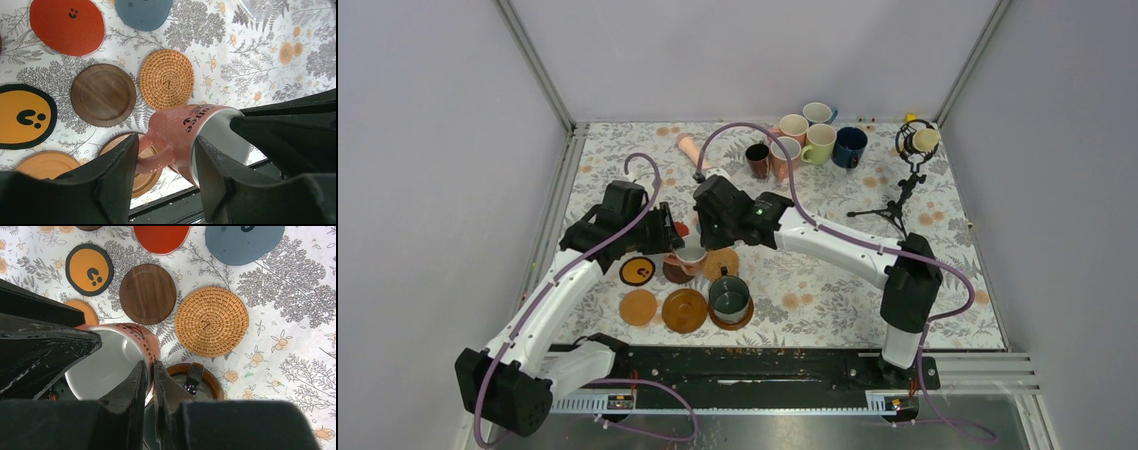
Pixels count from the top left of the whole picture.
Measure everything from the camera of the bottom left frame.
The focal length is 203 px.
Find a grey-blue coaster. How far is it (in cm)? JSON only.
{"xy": [244, 240], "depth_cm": 25.3}
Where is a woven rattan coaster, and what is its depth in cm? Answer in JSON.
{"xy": [211, 321], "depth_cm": 28.1}
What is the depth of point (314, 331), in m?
0.249
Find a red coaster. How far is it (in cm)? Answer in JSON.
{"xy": [161, 235], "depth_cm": 28.3}
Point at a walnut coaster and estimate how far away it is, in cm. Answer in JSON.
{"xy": [147, 293], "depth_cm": 30.2}
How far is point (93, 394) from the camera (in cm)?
15.7
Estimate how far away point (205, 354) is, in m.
0.293
